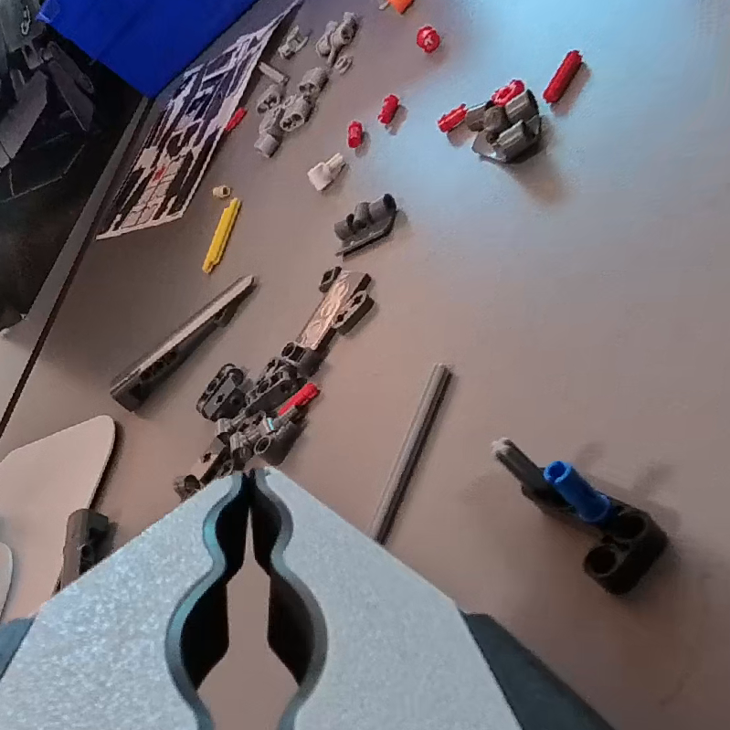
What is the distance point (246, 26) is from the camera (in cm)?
58.1

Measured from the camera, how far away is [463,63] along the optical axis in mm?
318

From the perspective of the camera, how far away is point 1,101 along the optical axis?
0.63 metres

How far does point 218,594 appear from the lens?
0.10 metres

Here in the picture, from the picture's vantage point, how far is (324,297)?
0.28 meters

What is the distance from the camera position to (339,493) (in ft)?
0.71

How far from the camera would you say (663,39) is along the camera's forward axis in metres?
0.24

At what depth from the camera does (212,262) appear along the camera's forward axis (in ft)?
1.24

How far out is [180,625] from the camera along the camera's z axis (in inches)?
3.39
